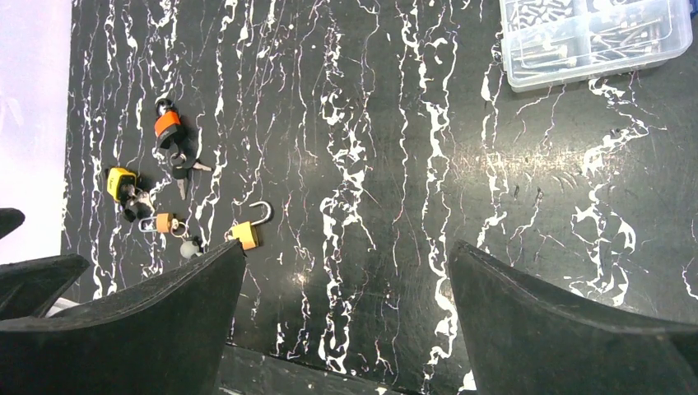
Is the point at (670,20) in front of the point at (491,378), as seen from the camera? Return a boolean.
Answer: false
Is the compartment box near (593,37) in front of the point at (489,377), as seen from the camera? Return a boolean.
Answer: false
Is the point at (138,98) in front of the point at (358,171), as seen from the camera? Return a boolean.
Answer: false
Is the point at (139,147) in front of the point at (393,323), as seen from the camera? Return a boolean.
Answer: false
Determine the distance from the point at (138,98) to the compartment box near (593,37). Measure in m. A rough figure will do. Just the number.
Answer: 0.64
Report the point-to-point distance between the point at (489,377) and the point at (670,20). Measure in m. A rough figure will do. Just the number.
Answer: 0.35
